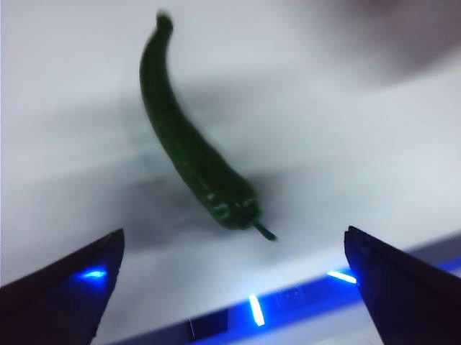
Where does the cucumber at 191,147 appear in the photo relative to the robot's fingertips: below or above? Above
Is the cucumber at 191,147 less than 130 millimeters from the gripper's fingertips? Yes
